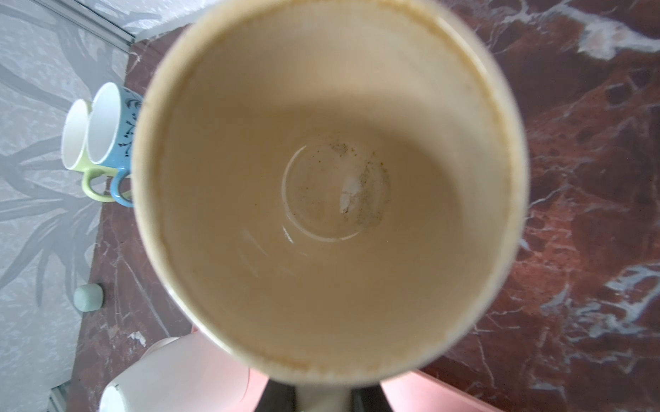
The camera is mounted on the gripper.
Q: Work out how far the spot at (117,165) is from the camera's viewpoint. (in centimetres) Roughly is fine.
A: approximately 25 cm
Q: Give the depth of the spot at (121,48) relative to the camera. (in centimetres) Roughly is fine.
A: approximately 49 cm
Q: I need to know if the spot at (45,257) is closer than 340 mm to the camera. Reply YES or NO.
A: NO
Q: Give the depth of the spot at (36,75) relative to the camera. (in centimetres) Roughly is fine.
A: approximately 41 cm
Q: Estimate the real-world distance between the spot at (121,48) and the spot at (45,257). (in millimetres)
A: approximately 434 mm
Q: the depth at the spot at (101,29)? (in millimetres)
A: approximately 458 mm
